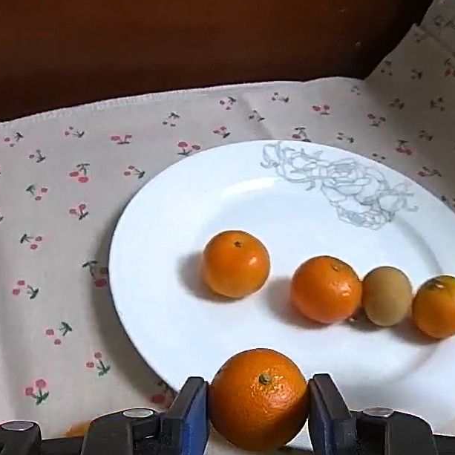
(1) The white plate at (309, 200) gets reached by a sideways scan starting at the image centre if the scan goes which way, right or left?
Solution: right
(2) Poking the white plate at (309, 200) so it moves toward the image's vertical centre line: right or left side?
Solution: right
